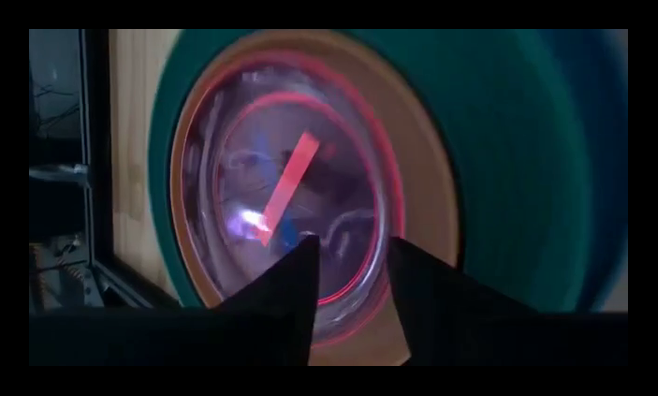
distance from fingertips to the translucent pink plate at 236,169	4 inches.
